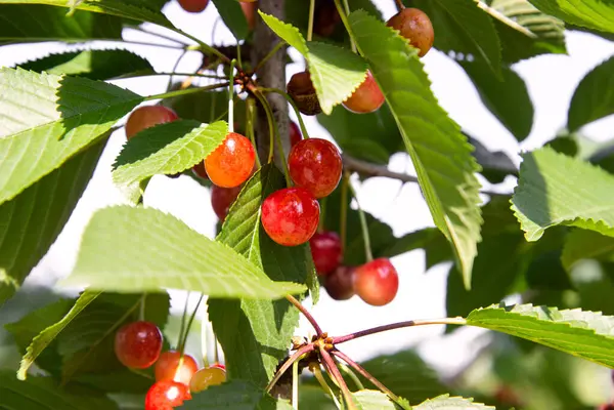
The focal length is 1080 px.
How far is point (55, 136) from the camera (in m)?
0.363
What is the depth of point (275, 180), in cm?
38.3
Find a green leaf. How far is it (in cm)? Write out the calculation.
Position in the image: (427, 136)
Edge pixels: (365, 13), (470, 284)
Size in the image = sqrt((470 - 365)^2 + (284 - 13)^2) = 291 px
Actual size ≈ 8.4 cm
Depth = focal length * actual size / size in the image = 1080 * 8.4 / 291 = 31.2 cm
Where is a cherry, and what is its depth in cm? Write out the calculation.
Position in the image: (315, 166)
Edge pixels: (300, 141), (331, 192)
Size in the image = sqrt((331 - 300)^2 + (192 - 141)^2) = 60 px
Actual size ≈ 2.0 cm
Depth = focal length * actual size / size in the image = 1080 * 2.0 / 60 = 36.0 cm
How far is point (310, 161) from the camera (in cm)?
36.8
